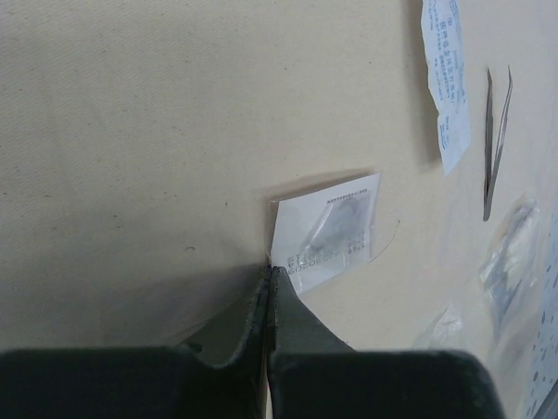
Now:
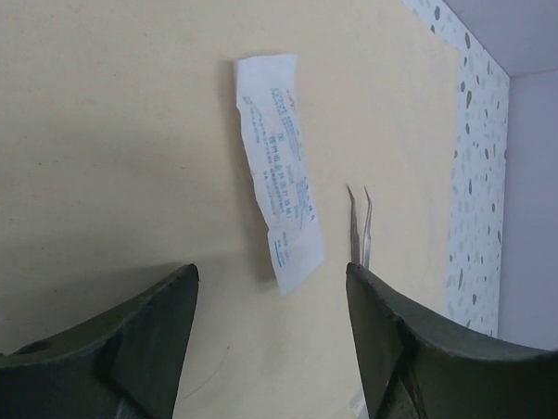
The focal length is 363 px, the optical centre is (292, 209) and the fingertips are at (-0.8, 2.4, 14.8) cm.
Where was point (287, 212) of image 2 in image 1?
[451, 97]
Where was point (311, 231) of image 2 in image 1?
[463, 115]
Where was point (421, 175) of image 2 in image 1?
[551, 50]
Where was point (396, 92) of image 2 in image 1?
out of view
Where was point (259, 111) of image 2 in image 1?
out of view
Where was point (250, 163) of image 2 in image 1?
[426, 51]
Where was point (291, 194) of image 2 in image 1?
[455, 79]
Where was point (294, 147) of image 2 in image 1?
[458, 31]
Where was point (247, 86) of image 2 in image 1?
out of view
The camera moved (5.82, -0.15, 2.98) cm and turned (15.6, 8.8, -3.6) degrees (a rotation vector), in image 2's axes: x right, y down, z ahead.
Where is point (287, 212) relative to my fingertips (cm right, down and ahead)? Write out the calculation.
Match in image 1: (451, 97)
Lens distortion: small
With the camera's turn undone = (451, 97) rotated by (-15.6, -8.8, 3.6) degrees = (386, 210)
Shift in x = 386 - 287 = 99 px
Pixels from centre = 386 - 292 = 94 px
Depth = (focal length * move right - pixels from centre * move ahead) / shift = (363 * 5.82 - 94 * 2.98) / 99 = (2112.66 - 280.12) / 99 = 1832.54 / 99 = 18.5 cm
Right of the camera = (x - centre x) * depth / focal length = (287 - 292) * 18.5 / 363 = -0.3 cm
Down from the camera = (y - centre y) * depth / focal length = (212 - 209) * 18.5 / 363 = 0.2 cm
From the fingertips = (right, down, depth) - fingertips = (-0.3, 0.2, 18.5) - (-0.8, 2.4, 14.8) = (0.5, -2.2, 3.7) cm
Is that point where the fingertips would close? no
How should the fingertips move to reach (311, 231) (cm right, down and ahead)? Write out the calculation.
Match in image 1: (463, 115)
Lens distortion: small
With the camera's turn undone = (463, 115) rotated by (-15.6, -8.8, 3.6) degrees = (397, 227)
Shift in x = 397 - 311 = 86 px
Pixels from centre = 397 - 292 = 105 px
Depth = (focal length * move right - pixels from centre * move ahead) / shift = (363 * 5.82 - 105 * 2.98) / 86 = (2112.66 - 312.9) / 86 = 1799.76 / 86 = 20.9 cm
Right of the camera = (x - centre x) * depth / focal length = (311 - 292) * 20.9 / 363 = 1.1 cm
Down from the camera = (y - centre y) * depth / focal length = (231 - 209) * 20.9 / 363 = 1.3 cm
From the fingertips = (right, down, depth) - fingertips = (1.1, 1.3, 20.9) - (-0.8, 2.4, 14.8) = (1.9, -1.1, 6.1) cm
Is that point where the fingertips would close? no
